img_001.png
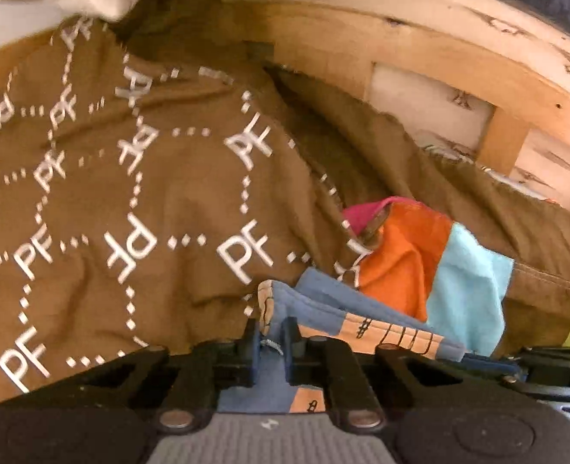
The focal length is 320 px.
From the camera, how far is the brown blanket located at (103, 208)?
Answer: From the viewpoint of this photo, the brown blanket located at (103, 208) is 16.7 cm away.
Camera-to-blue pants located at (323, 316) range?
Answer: The blue pants located at (323, 316) appear at a camera distance of 14.8 cm.
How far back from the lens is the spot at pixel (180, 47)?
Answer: In this image, the depth of the spot at pixel (180, 47) is roughly 23.8 cm.
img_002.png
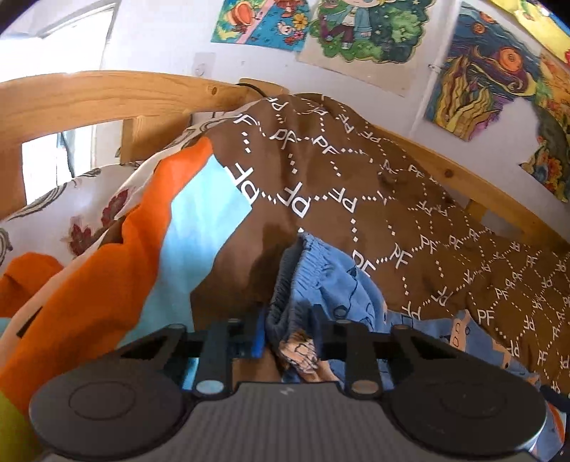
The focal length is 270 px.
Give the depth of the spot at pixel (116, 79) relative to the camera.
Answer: From where the picture was taken, the spot at pixel (116, 79) is about 18.0 cm away.
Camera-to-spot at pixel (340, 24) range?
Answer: The spot at pixel (340, 24) is at a depth of 43.6 cm.
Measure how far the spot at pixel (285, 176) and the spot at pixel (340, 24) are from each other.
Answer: From the spot at pixel (285, 176) to the spot at pixel (340, 24) it is 50.1 cm.
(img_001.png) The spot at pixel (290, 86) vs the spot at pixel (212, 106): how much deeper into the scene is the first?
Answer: The additional distance from the camera to the spot at pixel (290, 86), beyond the spot at pixel (212, 106), is 8.0 cm.
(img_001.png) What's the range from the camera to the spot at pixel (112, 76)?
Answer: The camera's distance to the spot at pixel (112, 76) comes out to 18.9 cm.
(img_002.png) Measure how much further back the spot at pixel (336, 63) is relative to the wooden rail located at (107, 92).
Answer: With the wooden rail located at (107, 92) set to zero depth, the spot at pixel (336, 63) sits at 30.7 cm.
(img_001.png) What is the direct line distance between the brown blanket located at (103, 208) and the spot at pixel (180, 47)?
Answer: The real-world distance between the brown blanket located at (103, 208) and the spot at pixel (180, 47) is approximately 16.7 cm.
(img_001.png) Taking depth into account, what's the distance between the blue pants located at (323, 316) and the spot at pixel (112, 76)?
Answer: The estimated distance from the spot at pixel (112, 76) to the blue pants located at (323, 316) is 21.6 cm.
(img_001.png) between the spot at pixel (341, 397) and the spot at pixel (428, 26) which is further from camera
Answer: Between the spot at pixel (341, 397) and the spot at pixel (428, 26), the object deeper in the scene is the spot at pixel (428, 26).
